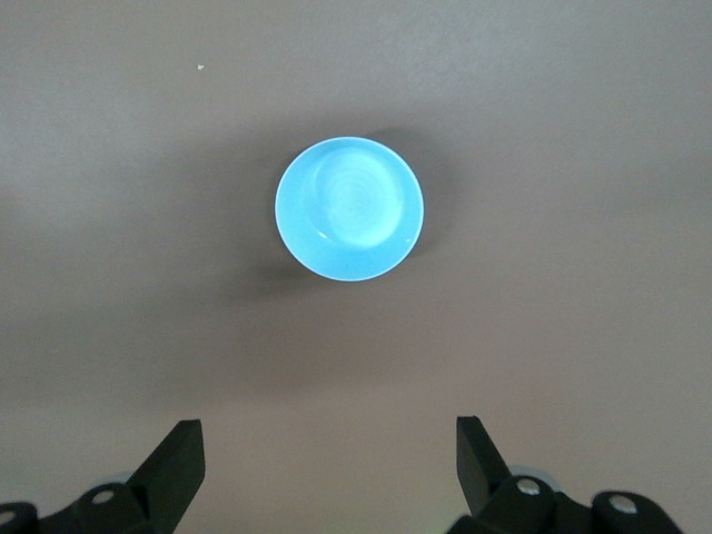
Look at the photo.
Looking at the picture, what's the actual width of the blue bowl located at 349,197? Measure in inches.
About 4.8 inches.
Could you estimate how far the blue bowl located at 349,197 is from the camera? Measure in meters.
Roughly 0.388 meters from the viewpoint.
